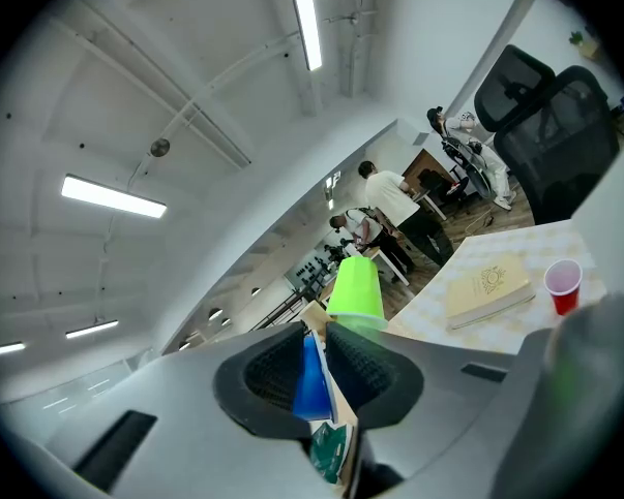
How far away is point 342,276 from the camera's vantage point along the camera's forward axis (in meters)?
0.185

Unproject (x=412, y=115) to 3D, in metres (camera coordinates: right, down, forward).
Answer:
(2.037, -2.735, 2.254)

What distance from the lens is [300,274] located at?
15.966 ft

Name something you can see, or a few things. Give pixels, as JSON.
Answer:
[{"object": "blue cup", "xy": [313, 387]}]

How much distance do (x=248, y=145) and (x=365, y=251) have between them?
2889 mm

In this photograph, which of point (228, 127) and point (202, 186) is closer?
point (228, 127)

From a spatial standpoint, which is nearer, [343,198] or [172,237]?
[172,237]

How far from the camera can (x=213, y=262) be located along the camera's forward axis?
9.334 ft

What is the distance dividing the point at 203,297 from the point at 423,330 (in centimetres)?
371.4

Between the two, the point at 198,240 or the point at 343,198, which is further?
the point at 343,198

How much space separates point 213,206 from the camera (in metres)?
2.818

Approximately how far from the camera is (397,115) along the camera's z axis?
238.9 cm

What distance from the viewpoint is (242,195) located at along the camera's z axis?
278.8 cm

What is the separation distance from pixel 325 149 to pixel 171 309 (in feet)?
16.551

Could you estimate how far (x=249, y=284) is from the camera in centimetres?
504.5

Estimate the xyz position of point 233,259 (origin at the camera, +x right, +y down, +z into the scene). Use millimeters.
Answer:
(-1495, 199, 2804)

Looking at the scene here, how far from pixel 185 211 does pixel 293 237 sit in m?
3.088

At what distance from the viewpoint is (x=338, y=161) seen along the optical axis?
2605 millimetres
